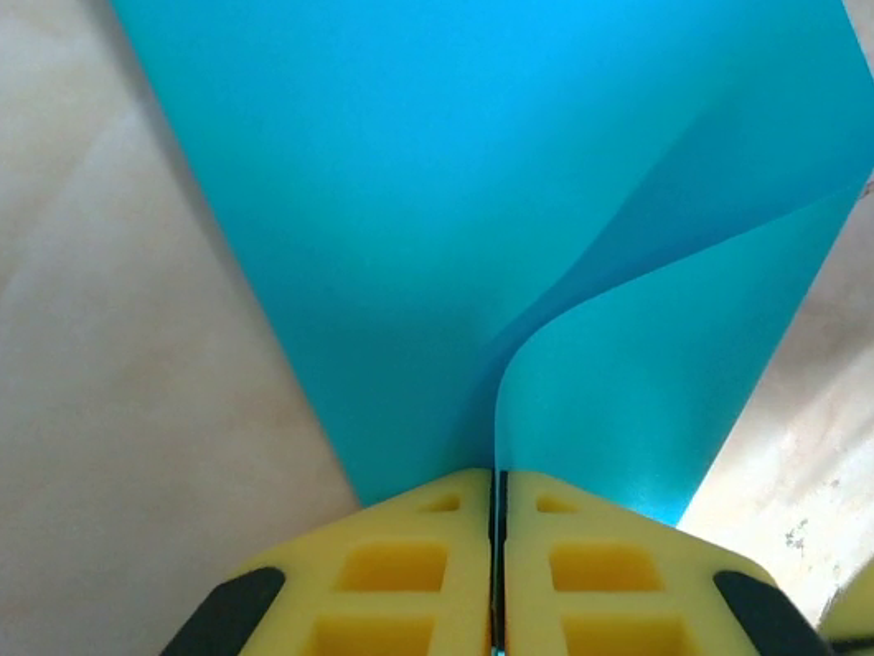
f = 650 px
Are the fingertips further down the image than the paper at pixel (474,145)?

yes

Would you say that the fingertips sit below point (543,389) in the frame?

yes

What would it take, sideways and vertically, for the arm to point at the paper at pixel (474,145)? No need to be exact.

left by 0 inches, up by 2 inches

